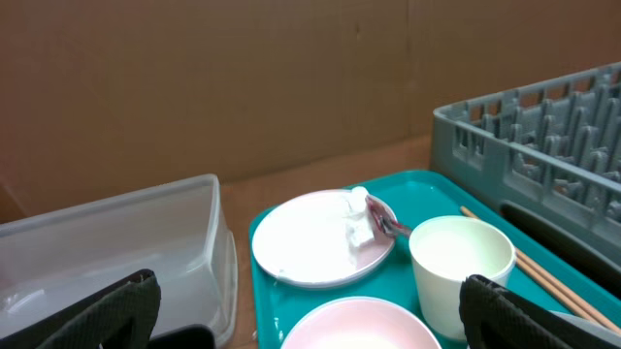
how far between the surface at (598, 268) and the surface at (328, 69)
Around 47 centimetres
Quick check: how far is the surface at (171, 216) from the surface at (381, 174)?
Around 35 centimetres
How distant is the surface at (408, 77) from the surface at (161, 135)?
Around 48 centimetres
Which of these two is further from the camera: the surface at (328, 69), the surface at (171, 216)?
The surface at (328, 69)
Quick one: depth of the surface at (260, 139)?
Around 62 centimetres
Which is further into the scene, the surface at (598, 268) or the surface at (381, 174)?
The surface at (381, 174)
